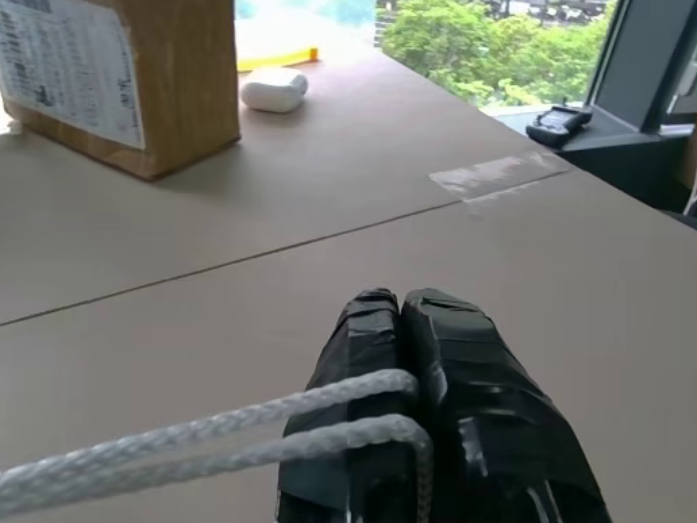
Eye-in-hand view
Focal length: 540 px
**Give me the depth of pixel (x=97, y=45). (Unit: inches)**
10.0 inches.

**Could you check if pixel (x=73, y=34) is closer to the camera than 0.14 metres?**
nope

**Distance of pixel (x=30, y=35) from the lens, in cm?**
It's about 27.6 centimetres away.

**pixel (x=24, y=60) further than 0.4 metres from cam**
nope

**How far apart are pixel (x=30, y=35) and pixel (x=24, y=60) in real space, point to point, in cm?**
About 2.0 centimetres apart.

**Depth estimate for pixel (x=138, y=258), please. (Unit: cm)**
I'd say 23.9 centimetres.

